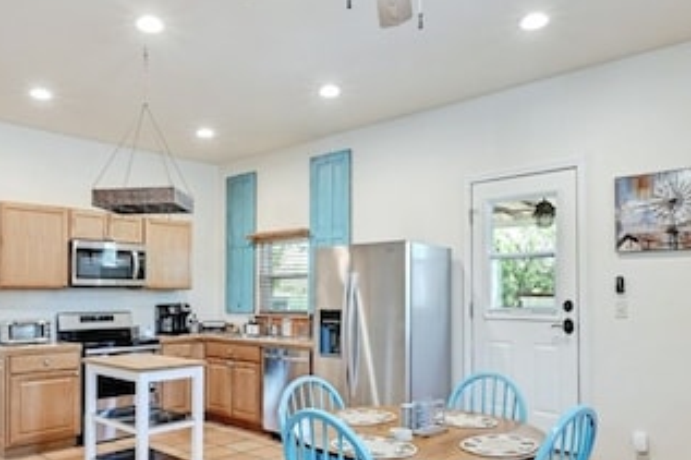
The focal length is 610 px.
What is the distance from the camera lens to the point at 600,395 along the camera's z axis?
401cm

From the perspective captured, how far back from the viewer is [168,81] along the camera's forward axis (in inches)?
174

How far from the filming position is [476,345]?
181 inches

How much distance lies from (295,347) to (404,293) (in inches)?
53.1

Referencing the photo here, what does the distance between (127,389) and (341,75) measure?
3.37m

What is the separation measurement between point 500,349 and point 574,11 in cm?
227

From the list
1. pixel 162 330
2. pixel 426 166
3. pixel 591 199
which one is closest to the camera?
pixel 591 199

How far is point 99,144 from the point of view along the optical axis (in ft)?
19.7

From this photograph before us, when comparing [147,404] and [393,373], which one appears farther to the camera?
[393,373]

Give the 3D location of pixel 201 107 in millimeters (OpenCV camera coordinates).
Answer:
(-1192, -979, 5036)

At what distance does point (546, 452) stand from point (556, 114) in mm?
2896

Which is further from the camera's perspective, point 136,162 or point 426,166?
point 136,162

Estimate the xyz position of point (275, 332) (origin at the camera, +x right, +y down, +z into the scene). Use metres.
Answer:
(-0.73, 1.07, 6.15)

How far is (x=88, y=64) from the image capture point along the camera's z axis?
4044 mm

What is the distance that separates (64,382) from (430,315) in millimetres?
3105

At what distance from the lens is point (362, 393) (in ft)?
15.1

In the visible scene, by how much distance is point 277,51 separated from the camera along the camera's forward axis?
3928mm

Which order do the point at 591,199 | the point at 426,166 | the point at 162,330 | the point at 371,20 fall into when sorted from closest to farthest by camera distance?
the point at 371,20
the point at 591,199
the point at 426,166
the point at 162,330

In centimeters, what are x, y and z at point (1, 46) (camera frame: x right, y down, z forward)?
(-212, -111, 372)

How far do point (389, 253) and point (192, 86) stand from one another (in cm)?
189

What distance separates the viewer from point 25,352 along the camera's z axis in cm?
475

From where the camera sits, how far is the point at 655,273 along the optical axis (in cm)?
390

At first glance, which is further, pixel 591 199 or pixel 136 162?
pixel 136 162
